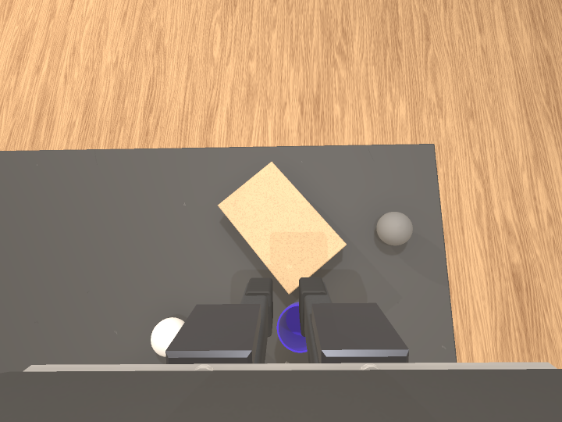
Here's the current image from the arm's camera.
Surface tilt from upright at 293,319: 90 degrees
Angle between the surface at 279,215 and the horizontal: 0 degrees
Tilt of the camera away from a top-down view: 14 degrees
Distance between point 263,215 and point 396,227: 15.1 centimetres
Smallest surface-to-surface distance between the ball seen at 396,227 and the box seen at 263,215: 4.2 centimetres
